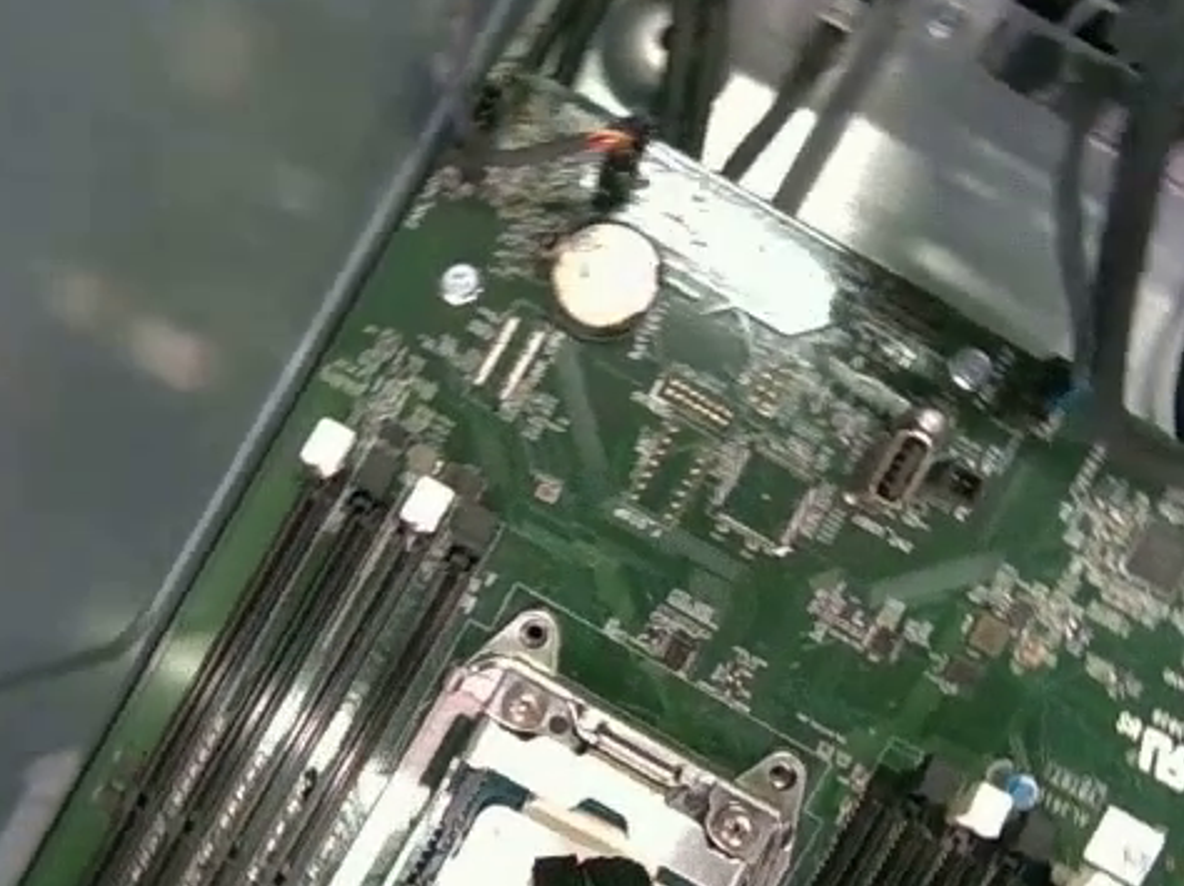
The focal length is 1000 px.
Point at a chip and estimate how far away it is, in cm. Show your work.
Position in the image: (1165, 555)
Opposite edges: (1147, 585), (1180, 527)
Size in pixels = sqrt((1180 - 1147)**2 + (585 - 527)**2) = 67 px
Actual size ~ 1.3 cm
Depth = focal length * actual size / size in pixels = 1000 * 1.3 / 67 = 19.4 cm
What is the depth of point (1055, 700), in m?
0.193
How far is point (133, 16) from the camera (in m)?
0.086
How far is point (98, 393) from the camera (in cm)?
12.2
